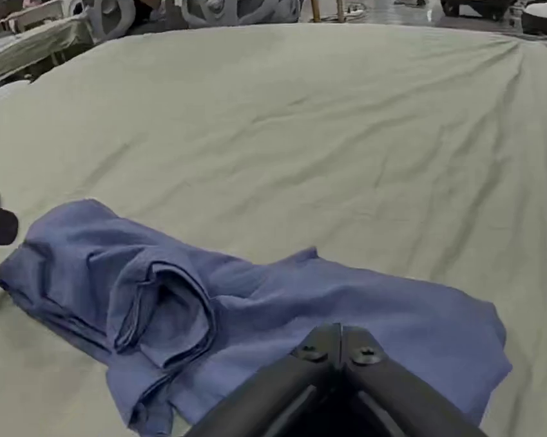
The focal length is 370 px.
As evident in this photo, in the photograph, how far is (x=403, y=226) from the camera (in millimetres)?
310

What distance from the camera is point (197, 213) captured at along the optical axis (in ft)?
1.21

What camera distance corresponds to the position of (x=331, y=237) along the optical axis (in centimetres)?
31.6

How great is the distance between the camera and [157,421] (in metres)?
0.19

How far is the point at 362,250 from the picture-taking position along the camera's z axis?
0.982ft

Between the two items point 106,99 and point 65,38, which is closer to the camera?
point 106,99

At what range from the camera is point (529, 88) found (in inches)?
19.11

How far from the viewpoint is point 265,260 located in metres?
0.31

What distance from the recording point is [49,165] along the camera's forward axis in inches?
20.21

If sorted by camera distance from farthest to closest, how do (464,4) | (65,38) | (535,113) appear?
(464,4), (65,38), (535,113)

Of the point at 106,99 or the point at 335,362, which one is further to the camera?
the point at 106,99

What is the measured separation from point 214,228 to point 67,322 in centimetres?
15.7

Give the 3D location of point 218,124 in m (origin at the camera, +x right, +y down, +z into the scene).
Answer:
(-0.083, -0.133, 0.517)

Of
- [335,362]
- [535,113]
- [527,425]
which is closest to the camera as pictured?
[335,362]

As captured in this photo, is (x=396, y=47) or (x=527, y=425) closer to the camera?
(x=527, y=425)

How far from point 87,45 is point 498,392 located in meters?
2.55

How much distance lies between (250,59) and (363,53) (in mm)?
250

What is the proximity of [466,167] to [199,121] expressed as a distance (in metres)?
0.38

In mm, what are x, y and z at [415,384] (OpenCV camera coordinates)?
(30, 39, 75)

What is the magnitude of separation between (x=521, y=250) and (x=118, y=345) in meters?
0.31

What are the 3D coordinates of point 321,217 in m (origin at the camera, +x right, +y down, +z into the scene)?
(0.044, -0.001, 0.338)

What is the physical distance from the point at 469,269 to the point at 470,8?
366.6 centimetres

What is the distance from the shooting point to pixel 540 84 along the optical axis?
0.50m
